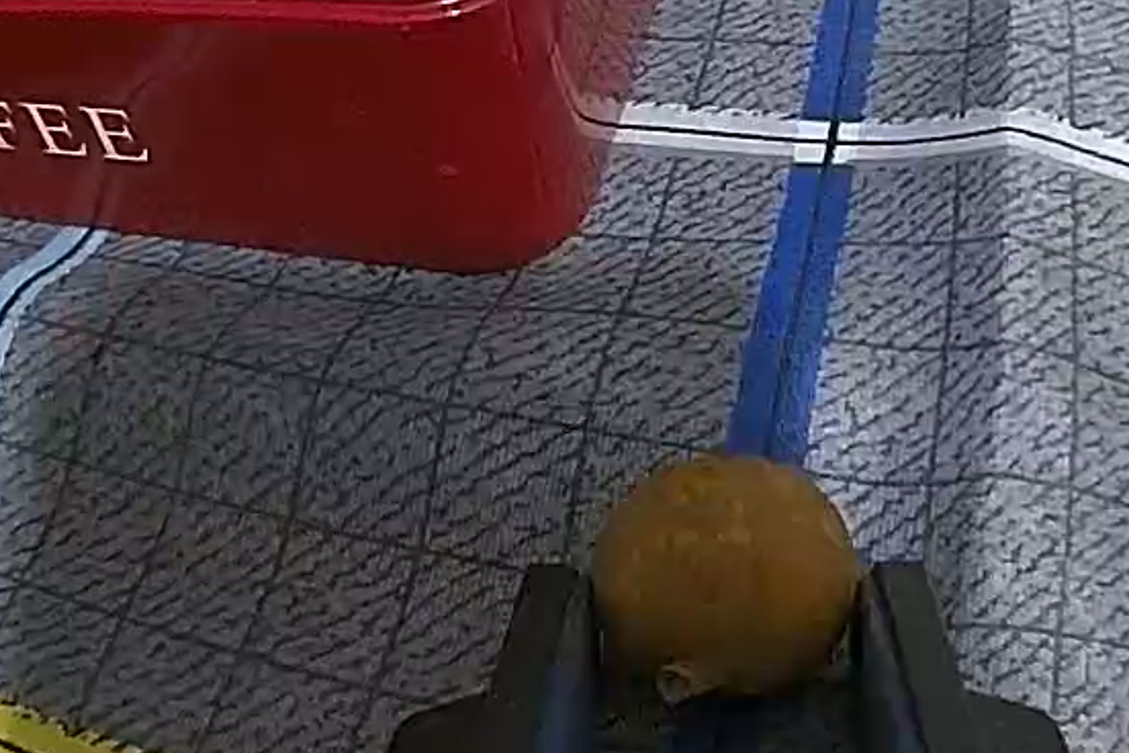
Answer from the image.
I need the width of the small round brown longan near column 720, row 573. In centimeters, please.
Approx. 2.4 cm.
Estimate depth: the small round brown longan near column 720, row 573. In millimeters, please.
Approx. 112 mm.
